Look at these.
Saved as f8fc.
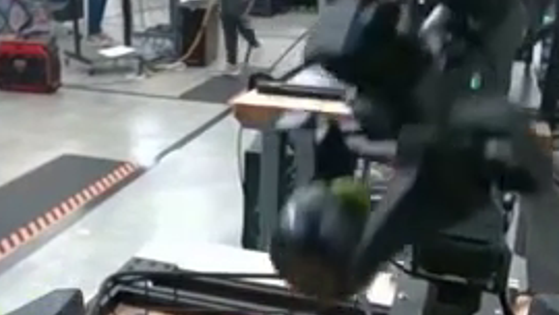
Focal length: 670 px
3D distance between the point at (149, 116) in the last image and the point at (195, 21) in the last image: 1509 mm
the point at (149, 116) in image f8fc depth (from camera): 4663 mm
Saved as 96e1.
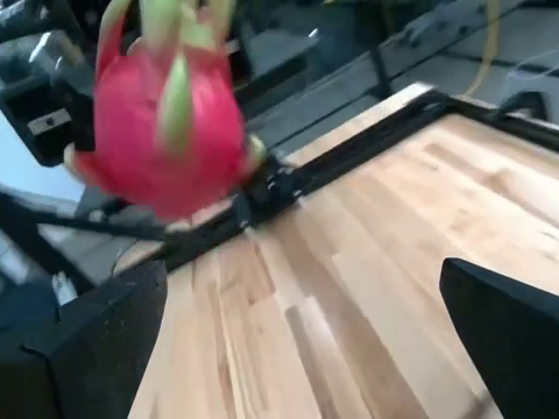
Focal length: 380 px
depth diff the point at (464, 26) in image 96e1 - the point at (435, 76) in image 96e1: 443 mm
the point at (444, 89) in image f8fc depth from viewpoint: 402 mm
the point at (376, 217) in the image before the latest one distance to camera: 401 mm
